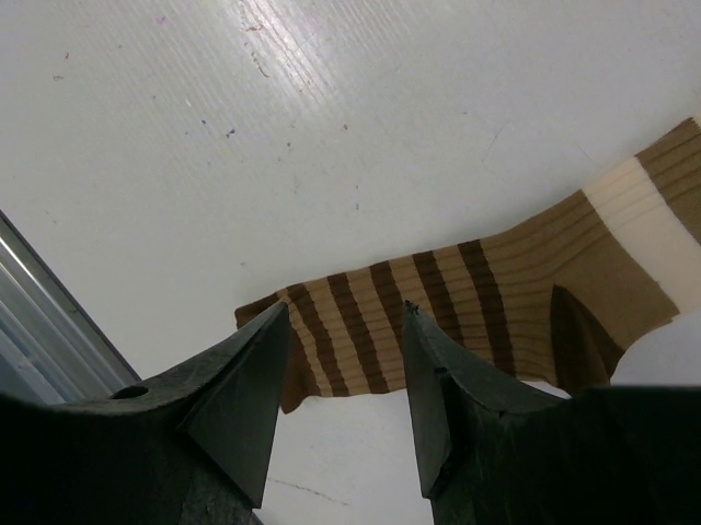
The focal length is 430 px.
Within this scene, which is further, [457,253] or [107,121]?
[107,121]

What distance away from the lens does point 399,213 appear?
0.719 ft

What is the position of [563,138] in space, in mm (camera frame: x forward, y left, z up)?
(187, -89, 54)

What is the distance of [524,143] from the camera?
0.192m

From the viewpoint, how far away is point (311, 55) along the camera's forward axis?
0.661ft

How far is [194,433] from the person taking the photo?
0.220 ft

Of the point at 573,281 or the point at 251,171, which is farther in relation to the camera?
the point at 251,171

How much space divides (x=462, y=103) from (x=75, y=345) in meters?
0.318

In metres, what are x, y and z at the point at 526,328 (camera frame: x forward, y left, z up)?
(0.214, -0.083, -0.034)

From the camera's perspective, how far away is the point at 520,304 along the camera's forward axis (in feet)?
0.694

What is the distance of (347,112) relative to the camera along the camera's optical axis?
207 mm

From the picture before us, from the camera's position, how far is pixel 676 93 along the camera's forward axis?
0.559ft

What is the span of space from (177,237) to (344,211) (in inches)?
4.25

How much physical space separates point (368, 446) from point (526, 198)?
189mm

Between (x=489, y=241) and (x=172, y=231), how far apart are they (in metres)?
0.183

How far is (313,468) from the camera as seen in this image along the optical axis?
30.7 centimetres

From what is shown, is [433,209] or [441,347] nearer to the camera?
[441,347]

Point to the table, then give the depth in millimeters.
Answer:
[275,44], 204 millimeters
